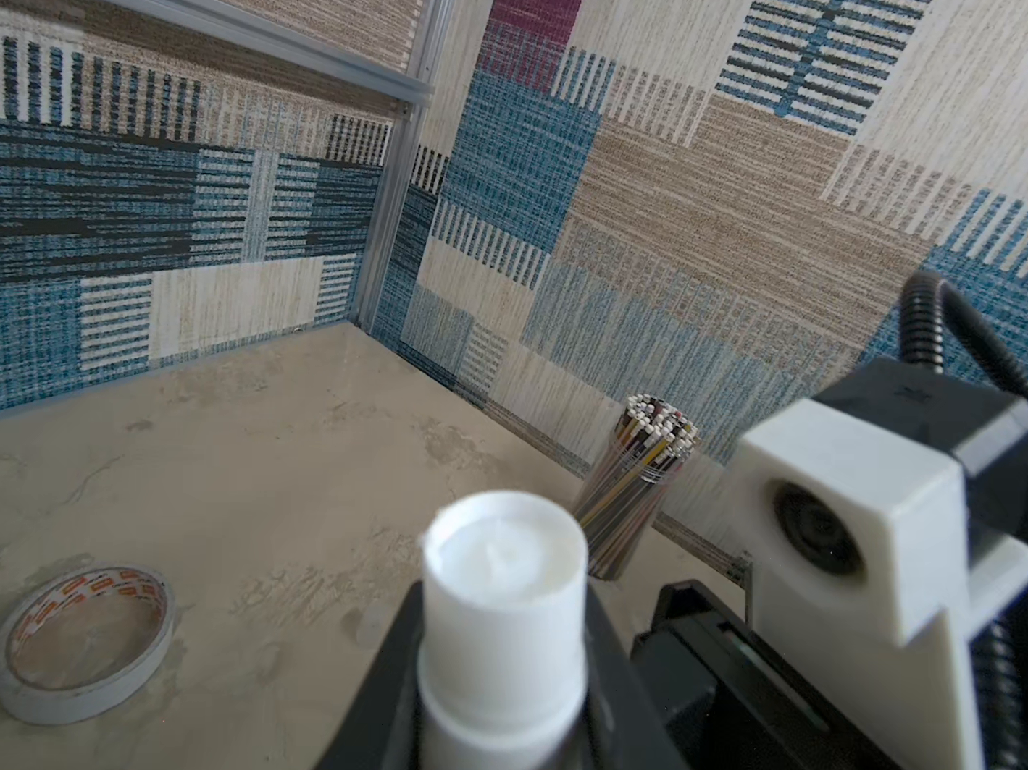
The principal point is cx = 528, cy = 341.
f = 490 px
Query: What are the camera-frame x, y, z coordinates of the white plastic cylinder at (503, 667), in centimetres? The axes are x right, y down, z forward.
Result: (0.0, 4.0, 6.1)
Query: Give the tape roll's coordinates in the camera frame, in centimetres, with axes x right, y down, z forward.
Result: (-27.4, 20.5, 28.5)
